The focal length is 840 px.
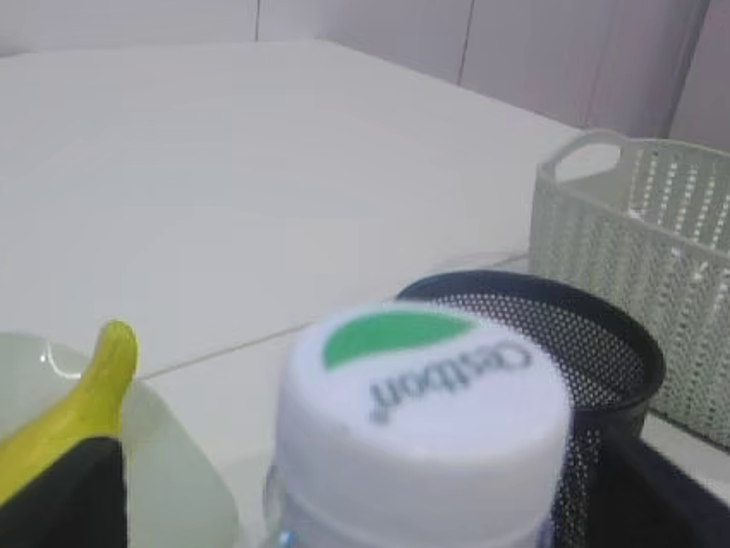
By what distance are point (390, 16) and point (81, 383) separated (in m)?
1.03

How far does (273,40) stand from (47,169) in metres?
0.55

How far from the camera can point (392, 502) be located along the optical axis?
8.7cm

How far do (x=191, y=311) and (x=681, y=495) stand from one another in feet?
1.23

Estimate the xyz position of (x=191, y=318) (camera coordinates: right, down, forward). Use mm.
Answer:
(-92, 24, 443)

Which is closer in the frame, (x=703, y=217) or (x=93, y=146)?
(x=703, y=217)

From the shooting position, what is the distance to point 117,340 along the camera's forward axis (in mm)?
268

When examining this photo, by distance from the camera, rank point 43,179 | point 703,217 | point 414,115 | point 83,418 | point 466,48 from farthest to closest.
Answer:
point 466,48, point 414,115, point 43,179, point 703,217, point 83,418

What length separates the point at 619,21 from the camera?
162.7 centimetres

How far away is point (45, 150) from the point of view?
2.077 ft

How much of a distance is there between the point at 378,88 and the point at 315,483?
0.86 m

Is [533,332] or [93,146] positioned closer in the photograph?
[533,332]

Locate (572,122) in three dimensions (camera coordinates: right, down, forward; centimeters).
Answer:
(40.6, -29.6, 166.8)

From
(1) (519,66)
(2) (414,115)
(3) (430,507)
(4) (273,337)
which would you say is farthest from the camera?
(1) (519,66)

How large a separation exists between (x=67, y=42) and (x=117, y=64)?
0.235 feet

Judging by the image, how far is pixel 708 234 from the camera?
51.1 cm

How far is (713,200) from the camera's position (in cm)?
50.7

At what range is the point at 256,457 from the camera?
13.78 inches

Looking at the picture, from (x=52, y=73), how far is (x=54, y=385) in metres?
0.60

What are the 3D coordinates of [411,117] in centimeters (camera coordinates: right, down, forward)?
(4.5, -15.4, 83.1)

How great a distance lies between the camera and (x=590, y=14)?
1553 mm

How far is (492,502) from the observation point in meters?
0.09

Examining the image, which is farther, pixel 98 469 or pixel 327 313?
pixel 327 313
